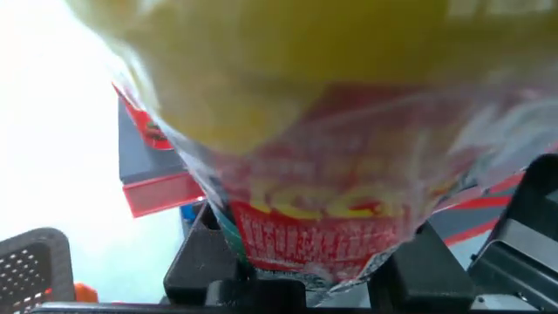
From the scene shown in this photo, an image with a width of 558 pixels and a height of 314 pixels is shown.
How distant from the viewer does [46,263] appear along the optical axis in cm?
31.5

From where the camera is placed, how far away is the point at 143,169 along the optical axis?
296mm

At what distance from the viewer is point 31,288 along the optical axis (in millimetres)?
325

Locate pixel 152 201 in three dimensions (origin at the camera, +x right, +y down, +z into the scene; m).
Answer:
(-0.132, 0.043, 0.298)

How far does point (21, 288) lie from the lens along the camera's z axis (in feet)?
1.04

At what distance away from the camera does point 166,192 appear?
29.8 cm

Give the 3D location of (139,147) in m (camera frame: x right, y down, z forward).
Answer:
(-0.152, -0.014, 0.311)

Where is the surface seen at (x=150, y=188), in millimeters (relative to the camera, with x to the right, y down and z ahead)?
(-131, 29, 292)

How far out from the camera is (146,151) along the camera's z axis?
0.31 metres

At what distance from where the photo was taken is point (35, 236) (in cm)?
31.1

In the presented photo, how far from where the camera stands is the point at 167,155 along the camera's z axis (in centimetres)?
31.3

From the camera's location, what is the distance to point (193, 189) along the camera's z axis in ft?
1.04
